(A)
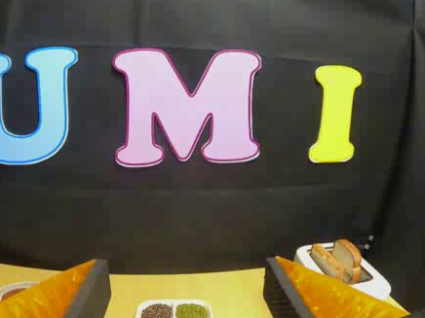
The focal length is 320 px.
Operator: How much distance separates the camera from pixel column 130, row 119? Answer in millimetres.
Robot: 724 millimeters.
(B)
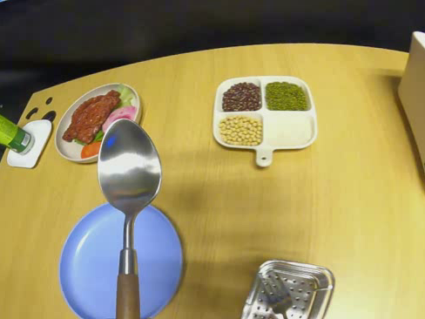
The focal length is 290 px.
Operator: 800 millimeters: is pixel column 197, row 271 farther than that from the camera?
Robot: No.
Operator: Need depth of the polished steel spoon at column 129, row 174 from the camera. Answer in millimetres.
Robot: 151 millimeters.
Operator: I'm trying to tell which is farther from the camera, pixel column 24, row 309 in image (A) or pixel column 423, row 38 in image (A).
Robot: Pixel column 423, row 38 in image (A).
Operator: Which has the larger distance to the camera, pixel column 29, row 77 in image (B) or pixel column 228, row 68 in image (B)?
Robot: Pixel column 29, row 77 in image (B).
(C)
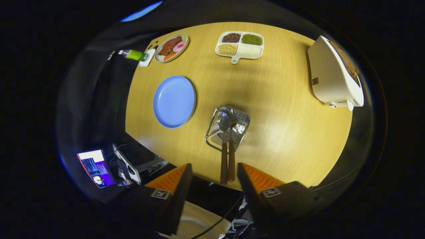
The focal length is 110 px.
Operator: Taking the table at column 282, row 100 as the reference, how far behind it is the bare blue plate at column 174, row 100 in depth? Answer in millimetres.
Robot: 123 millimeters.
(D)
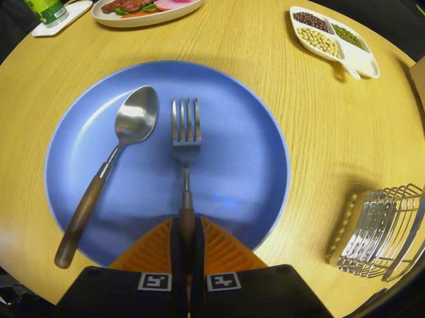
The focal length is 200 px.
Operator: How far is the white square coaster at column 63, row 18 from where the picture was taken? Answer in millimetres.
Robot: 211 millimeters.
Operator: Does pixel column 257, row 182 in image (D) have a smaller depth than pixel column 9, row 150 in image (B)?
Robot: Yes.
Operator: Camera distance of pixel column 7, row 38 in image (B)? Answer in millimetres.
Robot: 530 millimeters.
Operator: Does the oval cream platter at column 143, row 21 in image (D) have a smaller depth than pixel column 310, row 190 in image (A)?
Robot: Yes.
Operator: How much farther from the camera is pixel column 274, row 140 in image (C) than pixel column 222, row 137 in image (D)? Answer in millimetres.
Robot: 91 millimeters.
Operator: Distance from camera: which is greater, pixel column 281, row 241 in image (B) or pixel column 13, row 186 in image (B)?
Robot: Pixel column 13, row 186 in image (B).
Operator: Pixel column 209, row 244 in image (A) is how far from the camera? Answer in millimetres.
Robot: 831 millimeters.
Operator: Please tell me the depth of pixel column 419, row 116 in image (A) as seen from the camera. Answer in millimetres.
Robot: 876 millimeters.
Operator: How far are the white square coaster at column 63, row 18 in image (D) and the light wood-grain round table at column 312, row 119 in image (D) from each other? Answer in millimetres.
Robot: 495 millimeters.
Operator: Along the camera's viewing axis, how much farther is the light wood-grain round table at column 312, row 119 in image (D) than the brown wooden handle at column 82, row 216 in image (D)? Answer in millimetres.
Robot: 54 millimeters.
